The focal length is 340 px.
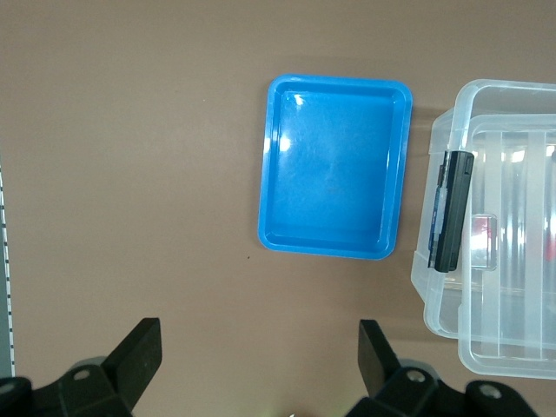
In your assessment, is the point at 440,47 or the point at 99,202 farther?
the point at 99,202

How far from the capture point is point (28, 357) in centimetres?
75.2

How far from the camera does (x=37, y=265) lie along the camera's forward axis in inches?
28.46

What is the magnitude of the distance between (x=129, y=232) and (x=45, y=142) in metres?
0.251

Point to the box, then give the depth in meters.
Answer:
(486, 330), 0.530 meters

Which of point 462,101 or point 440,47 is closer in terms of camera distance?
point 462,101

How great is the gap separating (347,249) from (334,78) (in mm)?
321

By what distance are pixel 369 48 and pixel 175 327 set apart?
68.7 cm

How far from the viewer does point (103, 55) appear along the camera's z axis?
2.158 feet

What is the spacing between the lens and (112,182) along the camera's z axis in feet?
2.263

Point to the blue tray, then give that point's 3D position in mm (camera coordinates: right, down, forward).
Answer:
[334,166], at (106, -90, 659)

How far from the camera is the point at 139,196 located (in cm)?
69.0

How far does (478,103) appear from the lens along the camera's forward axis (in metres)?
0.533

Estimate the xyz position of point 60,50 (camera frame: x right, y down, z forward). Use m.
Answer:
(-0.437, -0.320, 0.662)

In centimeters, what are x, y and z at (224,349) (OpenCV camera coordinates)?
(-12.1, 29.6, 72.3)

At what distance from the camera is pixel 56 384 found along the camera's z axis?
0.107m

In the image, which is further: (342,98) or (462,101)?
(342,98)

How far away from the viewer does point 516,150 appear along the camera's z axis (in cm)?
63.3

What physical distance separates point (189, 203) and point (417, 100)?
0.488 metres
